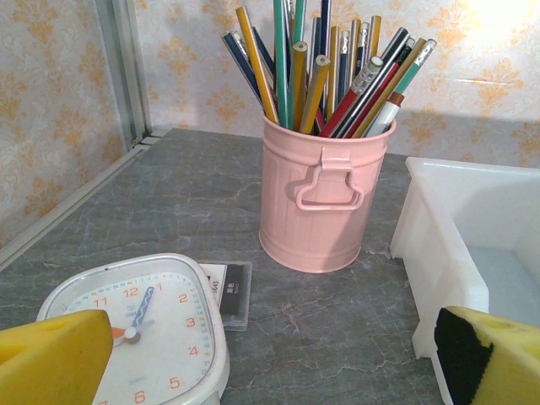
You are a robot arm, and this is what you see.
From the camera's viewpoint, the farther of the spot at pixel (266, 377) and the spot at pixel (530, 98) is the spot at pixel (530, 98).
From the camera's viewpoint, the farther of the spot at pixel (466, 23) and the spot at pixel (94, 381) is the spot at pixel (466, 23).
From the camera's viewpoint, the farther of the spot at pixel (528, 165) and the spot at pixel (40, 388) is the spot at pixel (528, 165).
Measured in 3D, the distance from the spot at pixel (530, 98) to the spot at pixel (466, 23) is 12.9 centimeters.
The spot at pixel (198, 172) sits 39.4 centimeters from the camera.
